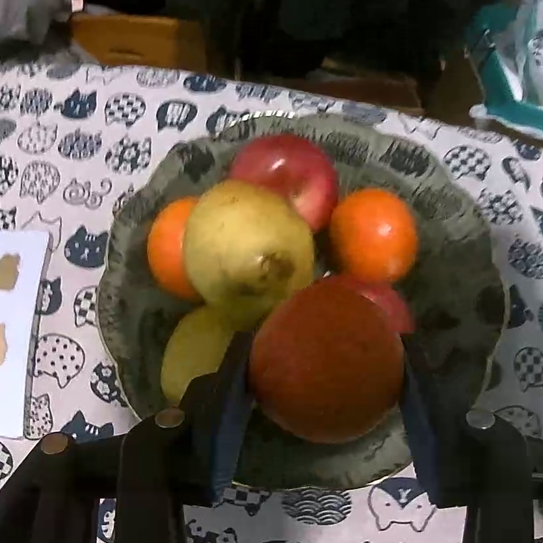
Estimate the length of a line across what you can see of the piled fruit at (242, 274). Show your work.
Real size ≈ 15.2 cm
Opposite edges: (147, 255), (409, 310)
Size in pixels = sqrt((409 - 147)^2 + (310 - 255)^2) = 268 px
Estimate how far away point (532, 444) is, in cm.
6.7
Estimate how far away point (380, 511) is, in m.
0.197
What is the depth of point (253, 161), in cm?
23.8
